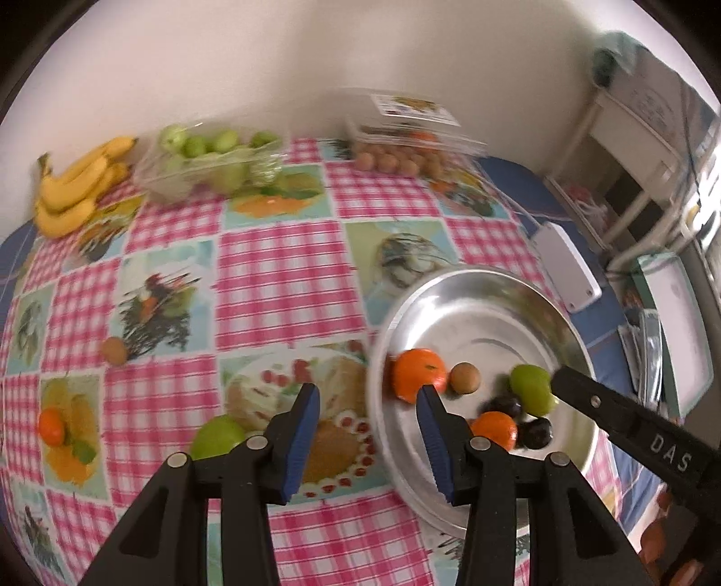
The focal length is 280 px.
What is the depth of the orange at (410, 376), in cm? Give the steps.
Physical size ≈ 3.8 cm
Opposite edges: (392, 383), (444, 364)
Size in the image = √((444 − 392)² + (383 − 364)²) = 55 px
Distance from the camera = focal length × physical size ÷ size in the image = 280 × 3.8 ÷ 55 = 19.3 cm
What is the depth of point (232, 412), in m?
0.175
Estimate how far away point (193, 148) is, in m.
0.259
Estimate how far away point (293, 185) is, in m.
0.290
